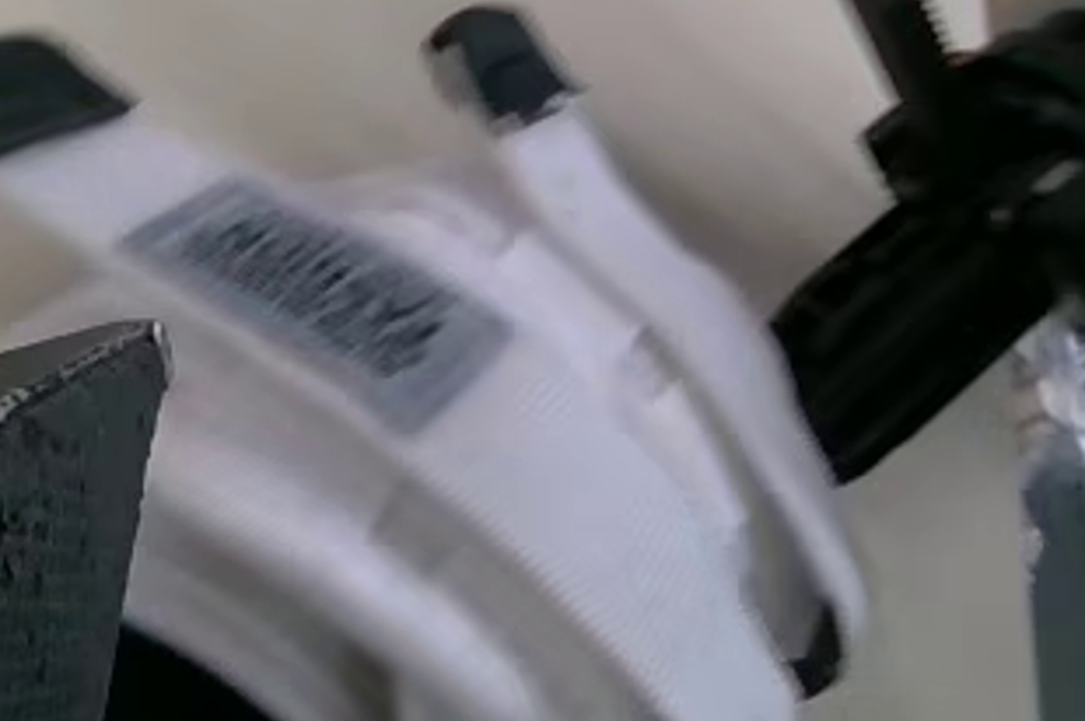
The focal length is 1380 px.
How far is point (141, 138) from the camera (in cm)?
17.0
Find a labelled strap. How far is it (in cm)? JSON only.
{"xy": [449, 390], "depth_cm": 14.5}
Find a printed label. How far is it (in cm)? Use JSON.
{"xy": [316, 285], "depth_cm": 15.3}
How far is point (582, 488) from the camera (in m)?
0.14
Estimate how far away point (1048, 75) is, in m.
0.23
